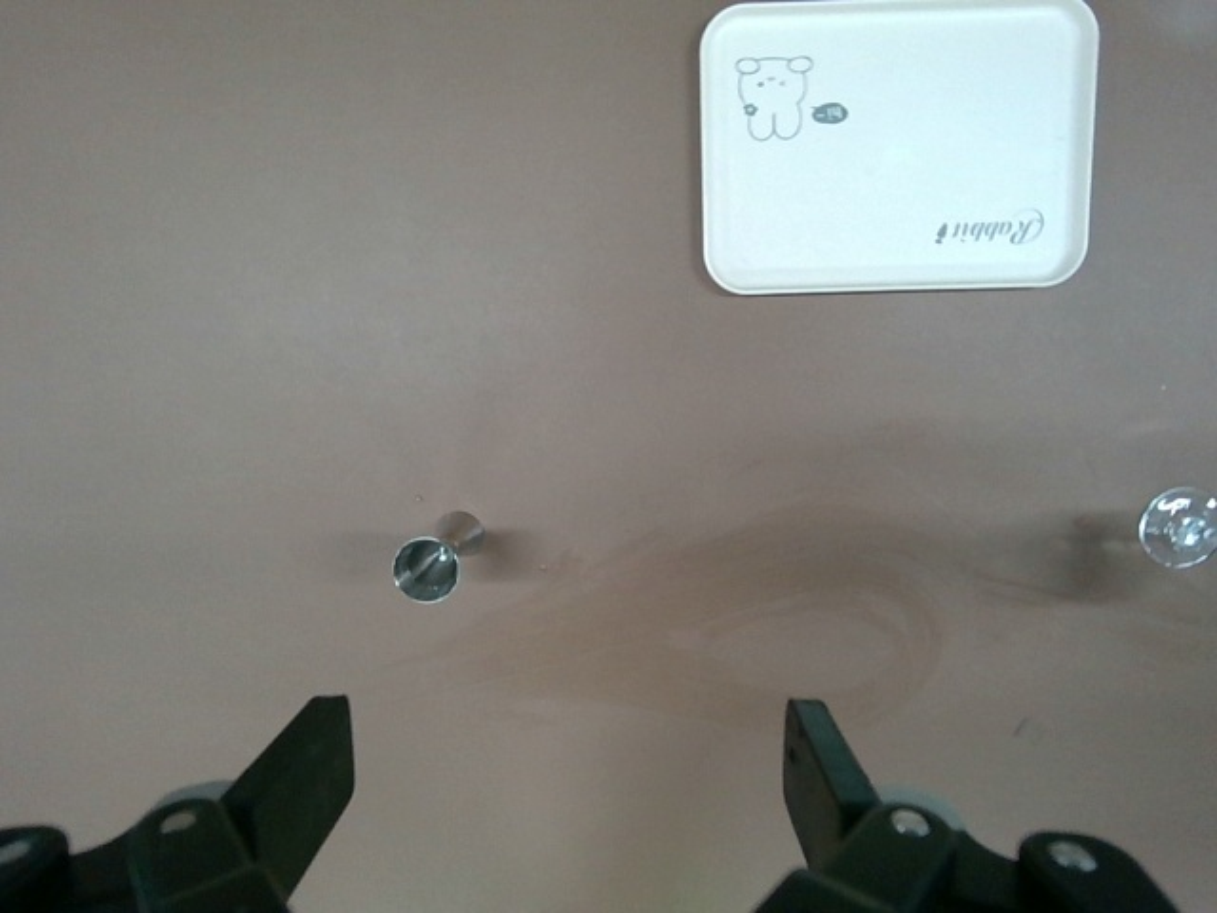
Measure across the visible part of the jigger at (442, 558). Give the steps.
Real span ≈ 3.9 cm
Endpoints: (413, 539), (460, 569)
Span in the image = √((460 − 413)² + (569 − 539)²) = 56 px
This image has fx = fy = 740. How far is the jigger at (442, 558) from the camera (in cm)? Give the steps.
Distance from the camera = focal length × real span / span in the image = 740 × 3.9 / 56 = 51.5 cm
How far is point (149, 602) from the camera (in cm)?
64.3
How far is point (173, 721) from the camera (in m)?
0.66
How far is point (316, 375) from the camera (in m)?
0.61
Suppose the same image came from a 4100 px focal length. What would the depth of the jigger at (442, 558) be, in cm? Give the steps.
Distance from the camera = focal length × real span / span in the image = 4100 × 3.9 / 56 = 285.5 cm
